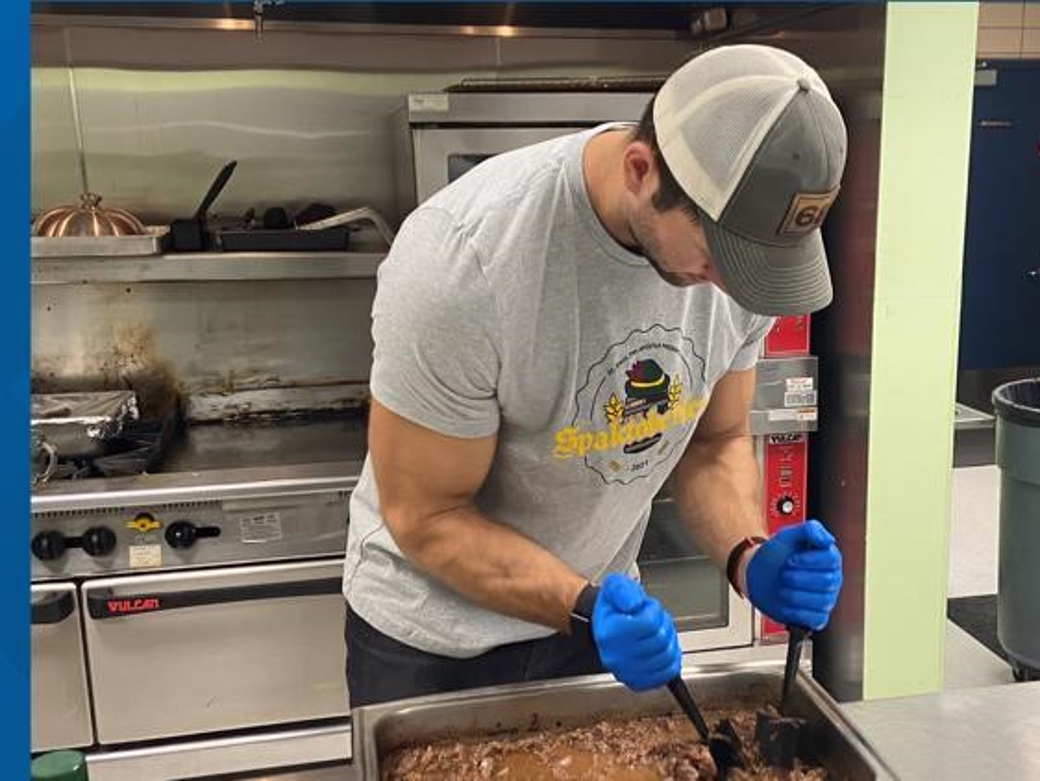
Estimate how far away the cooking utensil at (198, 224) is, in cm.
278.9
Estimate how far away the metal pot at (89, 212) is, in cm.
270.9
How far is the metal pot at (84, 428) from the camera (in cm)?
260.2
